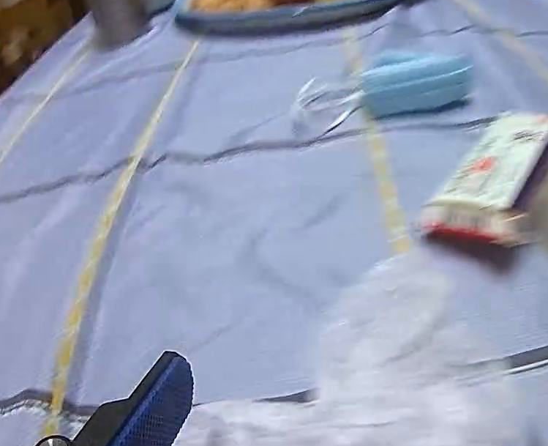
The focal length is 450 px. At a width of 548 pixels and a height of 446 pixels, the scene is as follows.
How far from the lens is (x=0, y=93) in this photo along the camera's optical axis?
1629 mm

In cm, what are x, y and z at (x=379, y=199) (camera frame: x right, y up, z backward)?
(5.3, 1.2, -22.5)

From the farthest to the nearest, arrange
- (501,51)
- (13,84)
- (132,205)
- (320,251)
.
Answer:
(13,84)
(501,51)
(132,205)
(320,251)

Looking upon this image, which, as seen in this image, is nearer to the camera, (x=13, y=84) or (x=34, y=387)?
(x=34, y=387)

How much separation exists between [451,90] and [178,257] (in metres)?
0.198

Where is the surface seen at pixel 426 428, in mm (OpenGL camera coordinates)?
(38, -55, -106)

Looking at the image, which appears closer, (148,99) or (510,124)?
(510,124)

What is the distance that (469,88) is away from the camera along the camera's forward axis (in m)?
0.273

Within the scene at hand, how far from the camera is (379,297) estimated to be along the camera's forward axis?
0.489 feet

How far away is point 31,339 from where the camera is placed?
0.645 feet

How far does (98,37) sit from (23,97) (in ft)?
0.416

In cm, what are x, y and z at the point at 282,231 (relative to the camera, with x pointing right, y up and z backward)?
(0.4, -0.4, -22.1)

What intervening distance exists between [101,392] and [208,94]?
0.810 ft

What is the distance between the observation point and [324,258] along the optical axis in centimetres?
20.3

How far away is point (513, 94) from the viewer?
28.2cm

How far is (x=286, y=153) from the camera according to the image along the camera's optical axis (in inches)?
10.55

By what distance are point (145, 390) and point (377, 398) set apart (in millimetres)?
64

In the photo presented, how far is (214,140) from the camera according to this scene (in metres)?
0.292

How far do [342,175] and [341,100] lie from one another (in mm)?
83

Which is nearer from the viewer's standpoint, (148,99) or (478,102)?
(478,102)

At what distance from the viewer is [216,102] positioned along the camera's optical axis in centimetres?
33.5

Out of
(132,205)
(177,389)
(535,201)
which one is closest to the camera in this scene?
(177,389)

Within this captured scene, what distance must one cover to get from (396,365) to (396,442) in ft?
0.092
